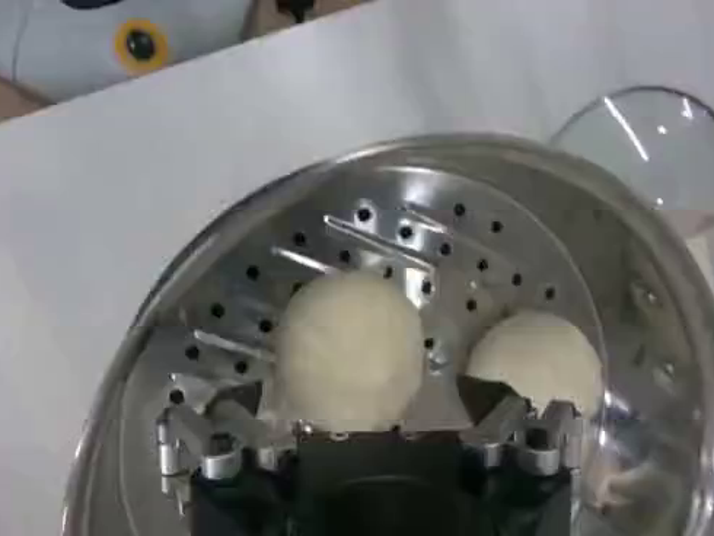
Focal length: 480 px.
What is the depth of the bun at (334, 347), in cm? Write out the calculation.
Physical size ≈ 6.7 cm
Edge pixels: (277, 337), (423, 365)
Size in the image = sqrt((423 - 277)^2 + (365 - 337)^2) = 149 px
Depth = focal length * physical size / size in the image = 480 * 6.7 / 149 = 21.6 cm
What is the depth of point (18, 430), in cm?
34.4
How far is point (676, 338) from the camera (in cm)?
23.3
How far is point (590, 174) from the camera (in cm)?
18.7
